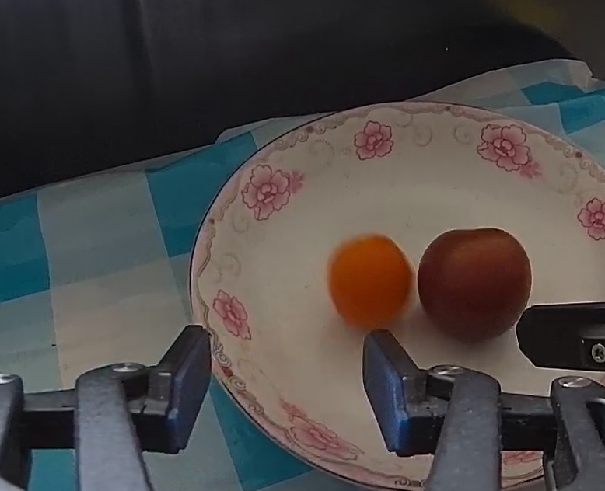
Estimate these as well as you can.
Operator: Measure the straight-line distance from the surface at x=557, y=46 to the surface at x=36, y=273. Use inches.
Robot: approx. 12.7 inches
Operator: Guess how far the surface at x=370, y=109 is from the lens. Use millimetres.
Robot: approx. 255 millimetres
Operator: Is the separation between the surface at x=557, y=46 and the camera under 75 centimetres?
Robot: yes
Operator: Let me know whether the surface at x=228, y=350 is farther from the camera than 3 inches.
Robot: yes
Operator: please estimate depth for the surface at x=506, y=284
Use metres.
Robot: approx. 0.185 metres
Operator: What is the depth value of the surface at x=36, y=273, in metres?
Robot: approx. 0.237 metres
